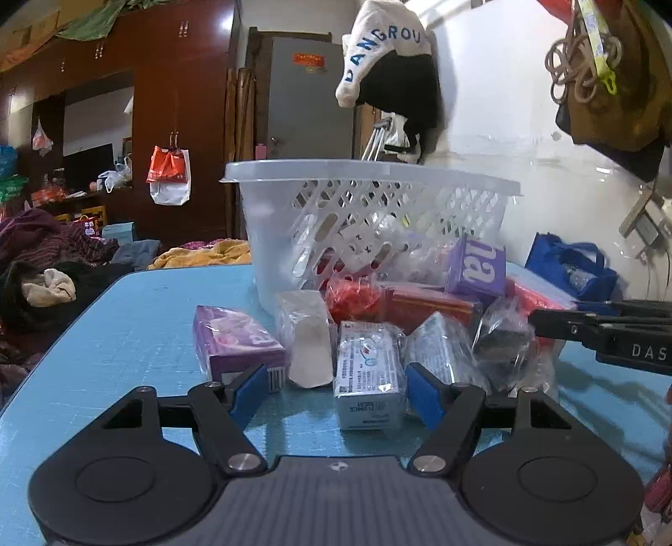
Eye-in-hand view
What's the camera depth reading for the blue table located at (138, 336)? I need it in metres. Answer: Looks like 0.225m.
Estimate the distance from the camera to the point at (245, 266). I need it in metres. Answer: It's roughly 0.381m from the lens.
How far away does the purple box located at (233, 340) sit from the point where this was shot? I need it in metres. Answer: Somewhere near 0.165m.
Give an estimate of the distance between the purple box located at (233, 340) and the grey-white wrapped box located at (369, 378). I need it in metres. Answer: ~0.077m
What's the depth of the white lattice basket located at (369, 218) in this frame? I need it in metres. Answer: Close to 0.236m.
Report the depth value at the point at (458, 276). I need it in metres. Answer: Around 0.208m.
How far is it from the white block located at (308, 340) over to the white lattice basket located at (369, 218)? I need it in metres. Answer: Approximately 0.113m.
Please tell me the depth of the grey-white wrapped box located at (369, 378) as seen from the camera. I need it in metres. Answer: Depth: 0.140m.
